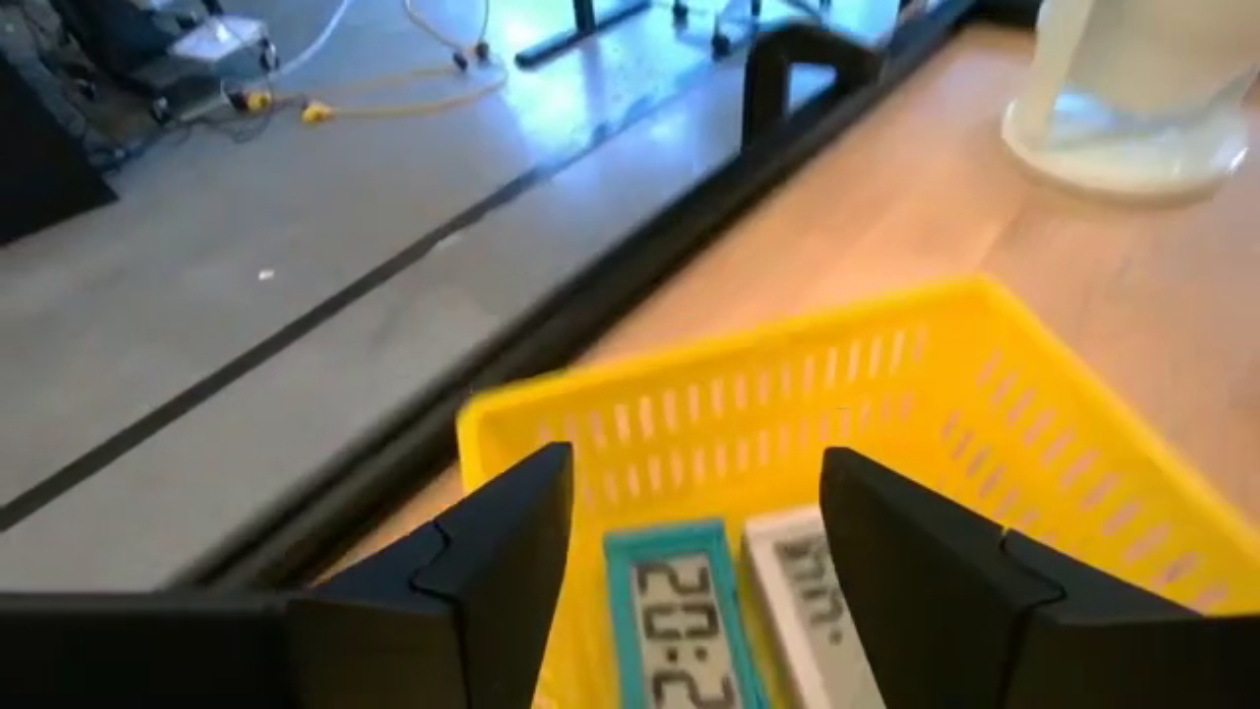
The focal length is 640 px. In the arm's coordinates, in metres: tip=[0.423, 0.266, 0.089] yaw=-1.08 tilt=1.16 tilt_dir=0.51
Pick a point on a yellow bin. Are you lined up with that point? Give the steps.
Yellow bin: at (945, 375)
Spot straight below the gripper: (694, 643)
Error right in the picture ≈ 0.081 m
Error up in the picture ≈ 0.069 m
Picture right, in the arm's axes = (cos(yaw), sin(yaw)) = (cos(-1.08), sin(-1.08)) = (0.471, -0.882)
Picture up, in the arm's axes = (-sin(yaw), cos(yaw)) = (0.882, 0.471)
Move = error right × picture right + error up × picture up = 0.081 × (0.471, -0.882) + 0.069 × (0.882, 0.471) = (0.099, -0.039) m
New position = tip + move = (0.423, 0.266) + (0.099, -0.039) = (0.522, 0.227) m
Distance to move = √(0.099² + (-0.039)²) = 0.106 m
Lined up (within 0.02 m)? 0.106 ≥ 0.02, so no
